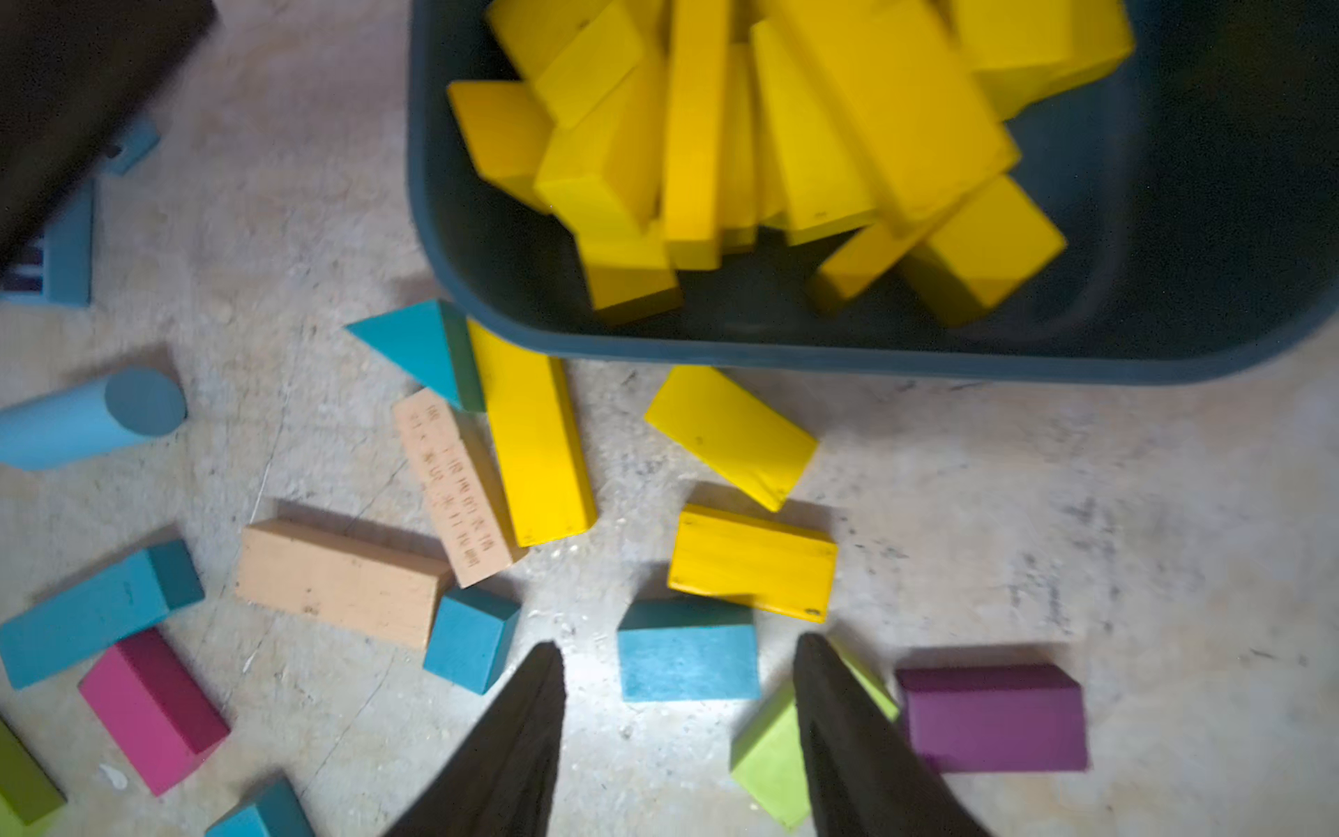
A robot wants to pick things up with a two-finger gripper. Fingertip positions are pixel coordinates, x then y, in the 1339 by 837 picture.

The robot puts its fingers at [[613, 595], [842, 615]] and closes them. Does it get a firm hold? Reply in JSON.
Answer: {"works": true}

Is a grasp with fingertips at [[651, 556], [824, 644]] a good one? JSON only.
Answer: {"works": true}

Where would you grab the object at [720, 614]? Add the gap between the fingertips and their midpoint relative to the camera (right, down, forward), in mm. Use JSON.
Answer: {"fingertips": [[612, 596], [844, 610]], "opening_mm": 90, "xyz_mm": [20, 70, 184]}

